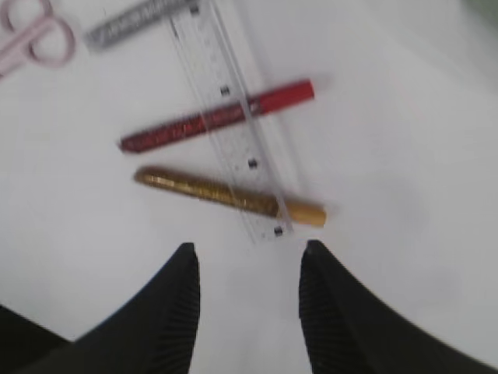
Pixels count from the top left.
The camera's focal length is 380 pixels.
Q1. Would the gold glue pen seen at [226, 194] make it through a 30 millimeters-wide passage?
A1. yes

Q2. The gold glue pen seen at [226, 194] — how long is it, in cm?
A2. Probably 13.0 centimeters.

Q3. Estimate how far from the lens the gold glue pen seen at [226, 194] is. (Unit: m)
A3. I'd estimate 0.252 meters.

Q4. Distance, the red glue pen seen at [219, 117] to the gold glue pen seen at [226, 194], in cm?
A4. Approximately 5.1 centimeters.

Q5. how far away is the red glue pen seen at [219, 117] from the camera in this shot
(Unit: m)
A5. It's 0.240 meters away.

